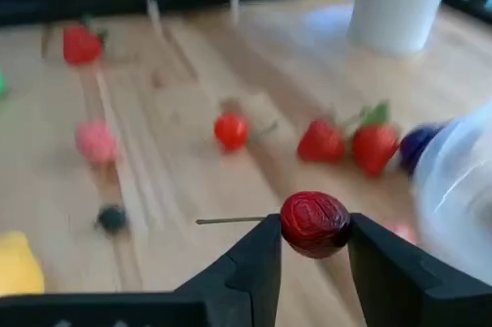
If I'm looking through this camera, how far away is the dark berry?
It's roughly 178 mm from the lens.
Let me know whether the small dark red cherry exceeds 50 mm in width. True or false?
false
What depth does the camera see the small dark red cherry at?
97 mm or so.
